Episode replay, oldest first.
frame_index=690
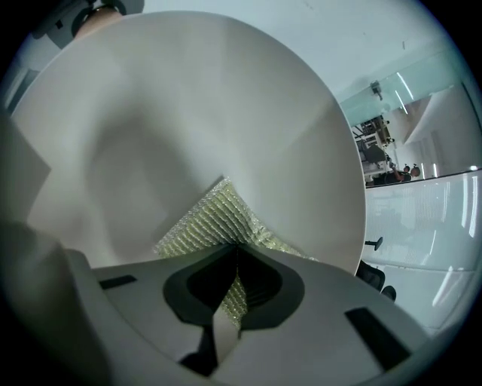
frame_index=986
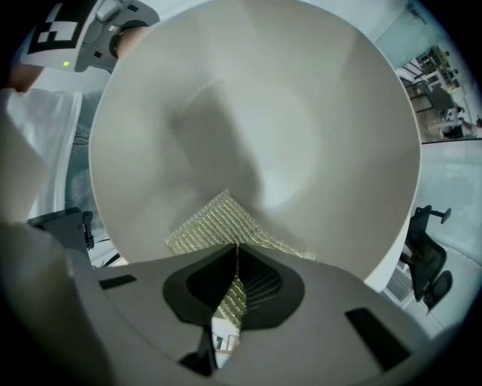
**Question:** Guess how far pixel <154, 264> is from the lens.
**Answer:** It's about 54mm away.

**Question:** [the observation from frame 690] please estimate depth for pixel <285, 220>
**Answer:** Pixel <285, 220> sits about 102mm away.

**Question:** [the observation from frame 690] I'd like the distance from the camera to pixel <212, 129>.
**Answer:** Close to 95mm.

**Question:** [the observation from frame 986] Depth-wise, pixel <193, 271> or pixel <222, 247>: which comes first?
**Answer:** Pixel <193, 271>, it seems.

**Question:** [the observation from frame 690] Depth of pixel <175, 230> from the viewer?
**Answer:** Maybe 109mm.

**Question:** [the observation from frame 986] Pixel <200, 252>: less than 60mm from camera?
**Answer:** nope

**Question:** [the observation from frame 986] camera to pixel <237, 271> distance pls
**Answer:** 98mm or so.

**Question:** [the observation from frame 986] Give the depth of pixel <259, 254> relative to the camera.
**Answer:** Roughly 80mm from the viewpoint.

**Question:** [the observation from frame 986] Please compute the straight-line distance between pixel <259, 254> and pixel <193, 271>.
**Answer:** Around 48mm.

